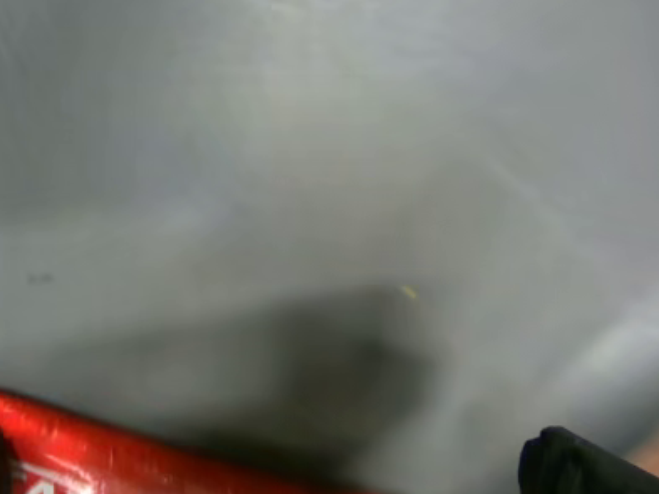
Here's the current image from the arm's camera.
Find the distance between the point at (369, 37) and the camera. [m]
Roughly 0.091 metres
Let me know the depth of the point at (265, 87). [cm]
Roughly 8.8 centimetres
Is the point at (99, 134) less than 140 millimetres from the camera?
Yep
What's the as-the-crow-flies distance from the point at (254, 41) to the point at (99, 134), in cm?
Roughly 2.8 centimetres
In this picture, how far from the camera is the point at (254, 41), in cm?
Roughly 8.5 centimetres
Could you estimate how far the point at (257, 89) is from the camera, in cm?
Roughly 8.8 centimetres
